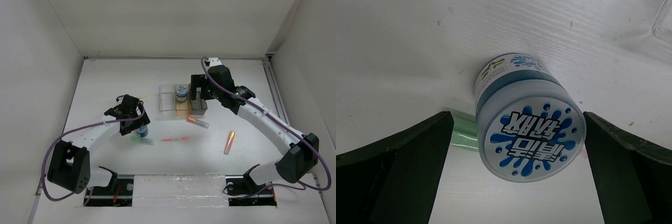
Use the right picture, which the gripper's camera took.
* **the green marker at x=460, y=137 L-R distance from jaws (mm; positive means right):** -49
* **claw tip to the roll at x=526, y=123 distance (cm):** 3
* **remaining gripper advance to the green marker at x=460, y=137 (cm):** 1
